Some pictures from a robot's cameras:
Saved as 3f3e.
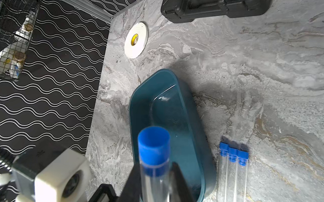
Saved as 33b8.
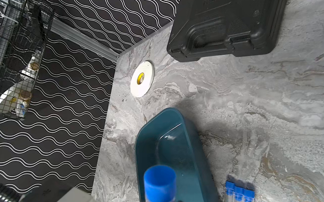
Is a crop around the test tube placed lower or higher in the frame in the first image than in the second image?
Higher
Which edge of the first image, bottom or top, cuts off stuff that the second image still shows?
Top
